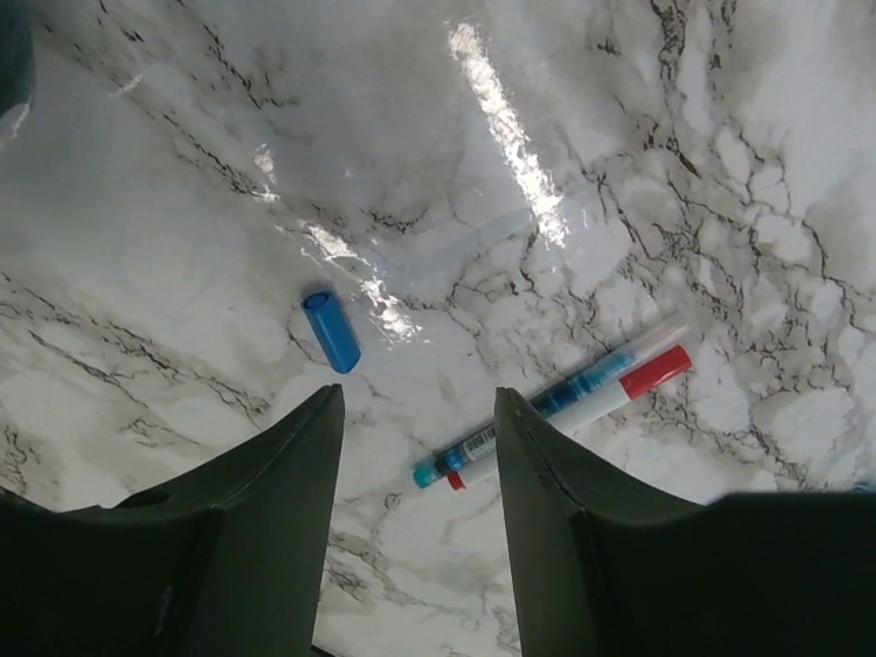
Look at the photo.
Input: Which side of the marble would you tap to send it toward the middle of the picture, right or left?
Output: left
Input: Would you disagree or agree with calling it a mistake to say the marble is left of the gripper from the camera's view?
Output: disagree
